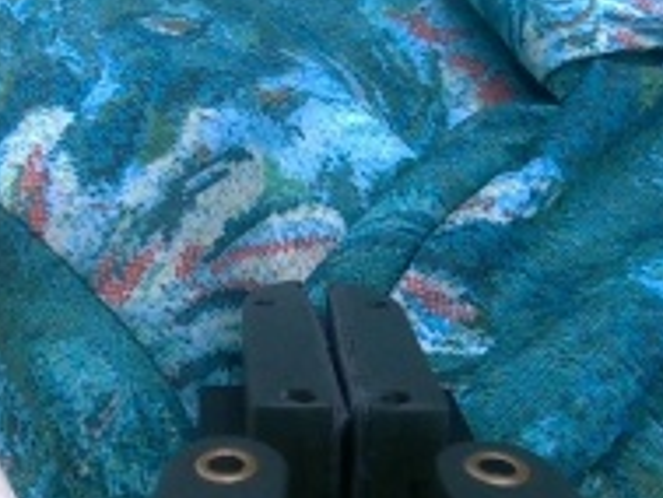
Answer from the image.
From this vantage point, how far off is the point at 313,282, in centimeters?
approximately 10.6 centimeters
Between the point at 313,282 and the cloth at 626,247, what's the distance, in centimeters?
approximately 4.4 centimeters
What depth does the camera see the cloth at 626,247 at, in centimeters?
approximately 11.3 centimeters
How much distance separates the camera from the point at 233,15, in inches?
approximately 6.0 inches
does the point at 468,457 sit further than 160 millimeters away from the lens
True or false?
false
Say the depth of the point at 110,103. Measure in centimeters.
approximately 12.3 centimeters
